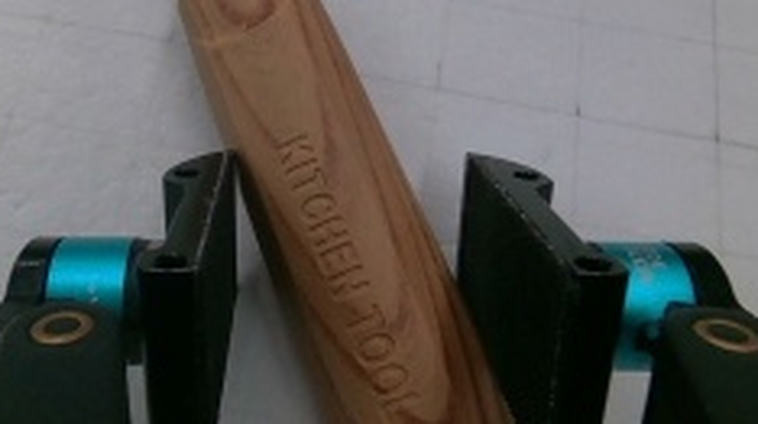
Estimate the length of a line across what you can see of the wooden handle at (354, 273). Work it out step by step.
True span: about 2.0 cm
Endpoints: (292, 298), (436, 241)
Span in the image = sqrt((436 - 292)^2 + (298 - 241)^2) = 155 px
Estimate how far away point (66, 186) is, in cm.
11.6
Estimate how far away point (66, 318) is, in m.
0.068
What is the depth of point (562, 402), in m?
0.070
